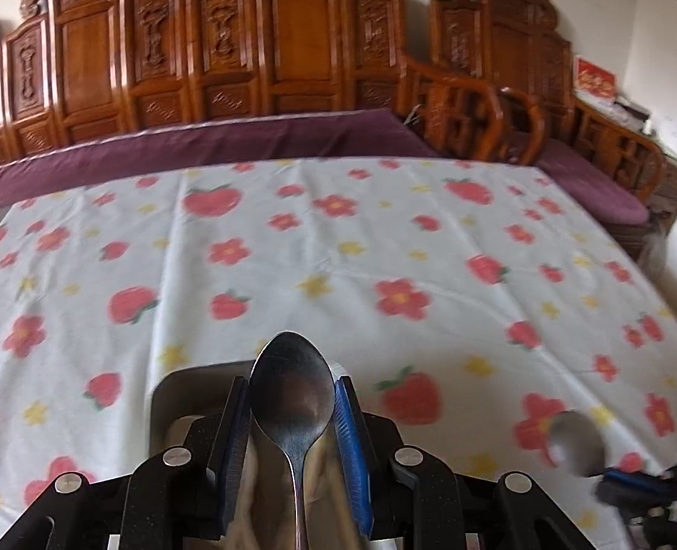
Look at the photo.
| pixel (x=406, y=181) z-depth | 0.54 meters |
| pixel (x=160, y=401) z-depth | 0.20 meters |
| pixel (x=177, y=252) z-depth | 0.38 meters |
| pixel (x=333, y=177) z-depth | 0.53 meters |
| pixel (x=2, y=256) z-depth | 0.35 meters |
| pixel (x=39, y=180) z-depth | 0.74 meters |
